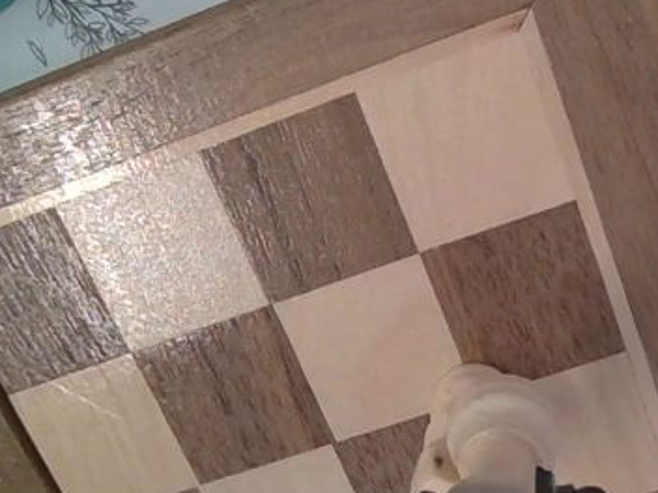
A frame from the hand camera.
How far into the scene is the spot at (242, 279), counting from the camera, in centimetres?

15.4 centimetres

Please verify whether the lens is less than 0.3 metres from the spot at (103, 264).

yes

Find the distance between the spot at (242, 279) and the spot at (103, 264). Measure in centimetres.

2.6 centimetres

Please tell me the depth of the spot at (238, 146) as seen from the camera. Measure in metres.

0.147 metres

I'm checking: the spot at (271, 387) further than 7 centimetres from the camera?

yes

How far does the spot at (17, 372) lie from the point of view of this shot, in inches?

6.7 inches

